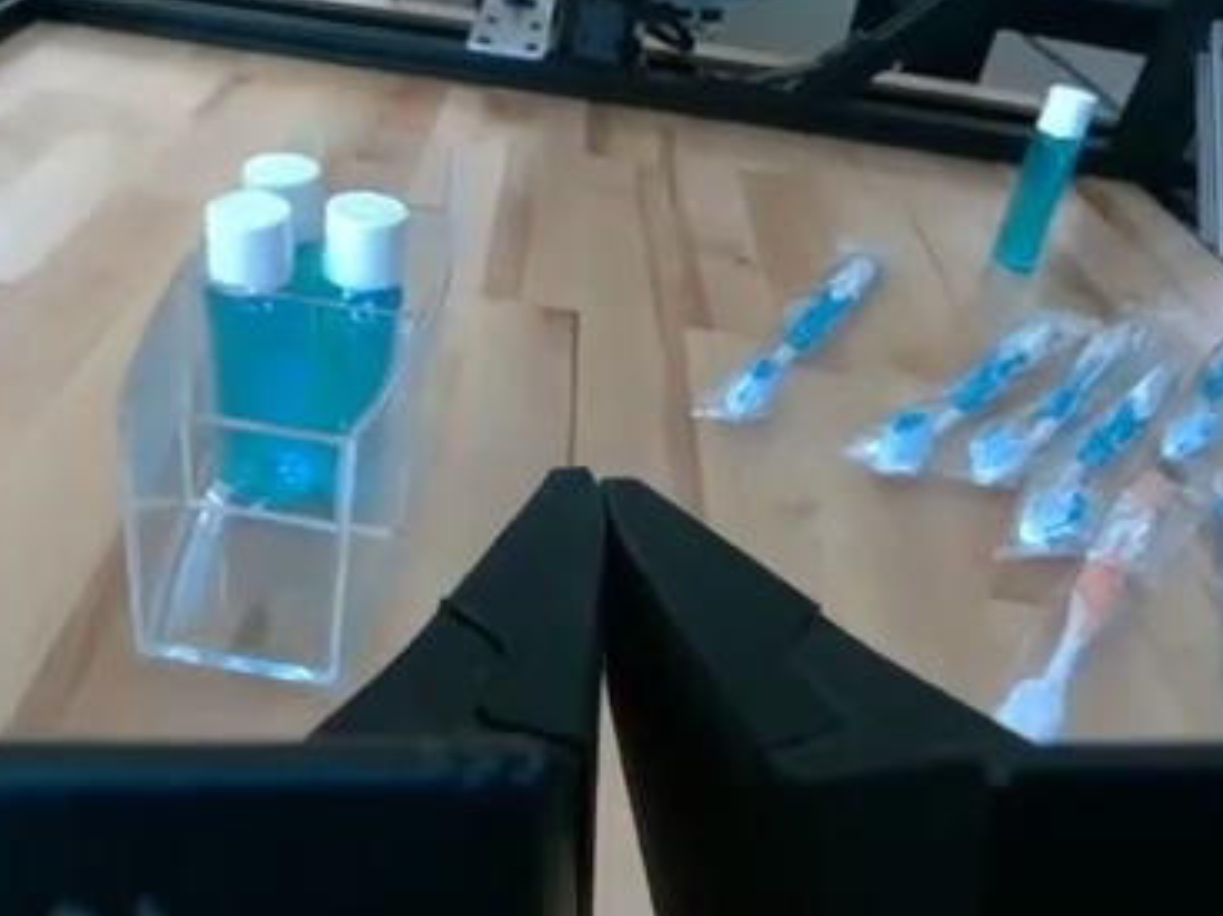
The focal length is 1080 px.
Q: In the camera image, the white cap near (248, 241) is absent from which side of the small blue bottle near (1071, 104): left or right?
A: right
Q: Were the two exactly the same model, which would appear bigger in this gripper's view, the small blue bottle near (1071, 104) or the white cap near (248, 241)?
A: the white cap
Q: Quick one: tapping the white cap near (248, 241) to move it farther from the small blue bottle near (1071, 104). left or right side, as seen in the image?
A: right
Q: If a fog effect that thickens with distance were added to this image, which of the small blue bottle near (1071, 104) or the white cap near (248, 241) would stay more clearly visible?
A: the white cap
